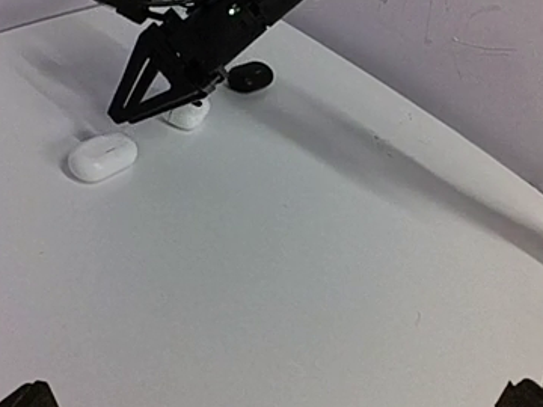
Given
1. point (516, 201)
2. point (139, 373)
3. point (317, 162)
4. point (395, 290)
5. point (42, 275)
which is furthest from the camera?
point (516, 201)

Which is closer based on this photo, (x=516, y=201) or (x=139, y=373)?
(x=139, y=373)

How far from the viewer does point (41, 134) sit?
1.457 feet

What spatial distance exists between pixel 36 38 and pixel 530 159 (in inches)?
28.54

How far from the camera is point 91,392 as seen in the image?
30.3 centimetres

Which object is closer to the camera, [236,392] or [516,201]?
[236,392]

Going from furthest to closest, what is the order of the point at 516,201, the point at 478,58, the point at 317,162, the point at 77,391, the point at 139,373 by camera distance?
the point at 478,58, the point at 516,201, the point at 317,162, the point at 139,373, the point at 77,391

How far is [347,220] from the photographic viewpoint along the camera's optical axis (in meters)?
0.506

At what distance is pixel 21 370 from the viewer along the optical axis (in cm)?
29.4

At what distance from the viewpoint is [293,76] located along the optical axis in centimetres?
68.2

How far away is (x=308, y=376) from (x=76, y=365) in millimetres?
166

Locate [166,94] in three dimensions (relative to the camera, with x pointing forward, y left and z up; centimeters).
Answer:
(41.0, 8.6, 8.9)

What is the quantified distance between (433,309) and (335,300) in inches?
4.01

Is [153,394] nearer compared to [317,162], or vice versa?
[153,394]

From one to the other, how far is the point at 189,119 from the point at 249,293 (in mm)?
202

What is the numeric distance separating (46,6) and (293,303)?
508 millimetres

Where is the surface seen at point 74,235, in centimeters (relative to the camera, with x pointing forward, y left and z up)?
(38.3, 15.4, -2.7)

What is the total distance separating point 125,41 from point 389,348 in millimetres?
472

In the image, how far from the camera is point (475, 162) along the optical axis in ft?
2.258

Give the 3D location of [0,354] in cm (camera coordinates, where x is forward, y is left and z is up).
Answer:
(29.5, 17.5, -10.2)

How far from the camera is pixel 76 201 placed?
407 mm

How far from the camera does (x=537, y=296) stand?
0.522m

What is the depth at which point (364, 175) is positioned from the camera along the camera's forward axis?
57.1 centimetres
